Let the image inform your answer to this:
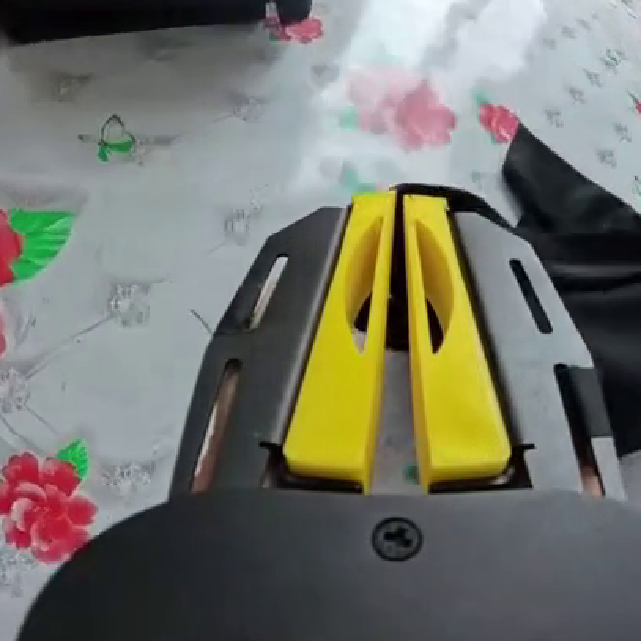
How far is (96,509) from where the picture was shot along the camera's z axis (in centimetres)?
31.5

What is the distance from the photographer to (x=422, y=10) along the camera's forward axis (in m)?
0.594

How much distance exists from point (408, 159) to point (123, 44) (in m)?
0.367

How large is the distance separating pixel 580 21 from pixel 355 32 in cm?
71.4

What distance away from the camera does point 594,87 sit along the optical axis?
67.8 cm

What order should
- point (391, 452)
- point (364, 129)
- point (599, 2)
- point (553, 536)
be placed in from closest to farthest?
point (553, 536)
point (391, 452)
point (364, 129)
point (599, 2)

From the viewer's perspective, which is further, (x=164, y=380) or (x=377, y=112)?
(x=377, y=112)

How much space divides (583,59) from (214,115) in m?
0.802

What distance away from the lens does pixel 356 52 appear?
1.695 ft

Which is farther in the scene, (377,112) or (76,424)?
(377,112)

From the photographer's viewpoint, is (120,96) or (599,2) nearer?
(120,96)

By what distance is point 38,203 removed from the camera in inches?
14.04

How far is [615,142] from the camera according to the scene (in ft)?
2.090

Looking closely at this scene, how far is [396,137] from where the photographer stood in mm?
492

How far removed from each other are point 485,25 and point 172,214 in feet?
2.160

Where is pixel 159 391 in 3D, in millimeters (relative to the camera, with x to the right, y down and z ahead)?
(-129, 60, 353)

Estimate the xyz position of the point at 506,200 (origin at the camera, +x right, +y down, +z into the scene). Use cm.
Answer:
(23.1, -14.4, 50.1)

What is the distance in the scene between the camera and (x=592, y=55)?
726mm

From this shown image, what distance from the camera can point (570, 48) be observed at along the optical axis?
0.707 m

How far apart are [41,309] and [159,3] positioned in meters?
0.357

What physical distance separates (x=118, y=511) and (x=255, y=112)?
40.1 cm

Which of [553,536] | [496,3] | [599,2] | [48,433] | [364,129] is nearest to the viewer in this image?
[553,536]

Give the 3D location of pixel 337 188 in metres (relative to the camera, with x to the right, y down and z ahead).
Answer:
(0.016, -0.137, 0.448)
